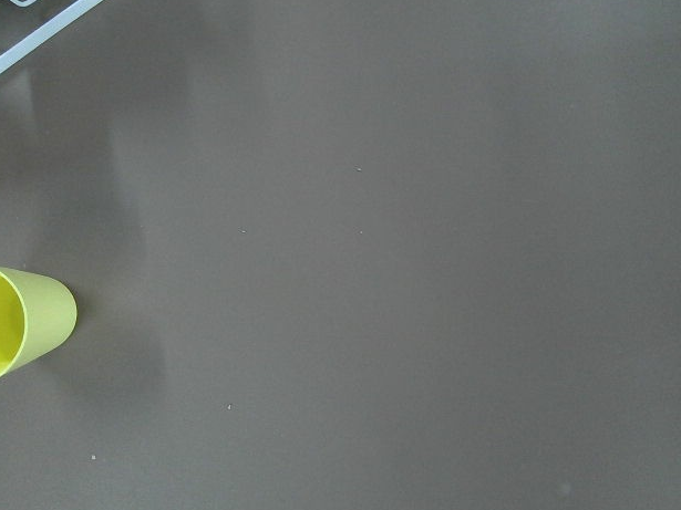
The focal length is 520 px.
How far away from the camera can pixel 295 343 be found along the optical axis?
384 mm

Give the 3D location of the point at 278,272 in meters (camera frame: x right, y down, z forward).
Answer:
(-0.046, 0.013, 0.386)

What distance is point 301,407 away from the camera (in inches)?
15.08

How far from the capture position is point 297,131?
15.38 inches

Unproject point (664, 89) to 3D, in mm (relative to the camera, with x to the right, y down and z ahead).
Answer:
(253, -130, 398)

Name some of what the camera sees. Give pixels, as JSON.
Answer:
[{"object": "yellow cup", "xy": [22, 319]}]

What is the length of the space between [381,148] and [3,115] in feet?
0.934

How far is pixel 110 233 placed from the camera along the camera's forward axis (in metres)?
0.385

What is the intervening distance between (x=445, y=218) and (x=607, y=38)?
190 millimetres

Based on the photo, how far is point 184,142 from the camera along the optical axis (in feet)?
1.274

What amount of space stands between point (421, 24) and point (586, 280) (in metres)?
0.233

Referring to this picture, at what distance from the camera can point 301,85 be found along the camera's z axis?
0.392 m

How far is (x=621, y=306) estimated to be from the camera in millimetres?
391

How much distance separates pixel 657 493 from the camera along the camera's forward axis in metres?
0.387

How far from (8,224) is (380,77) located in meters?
0.299
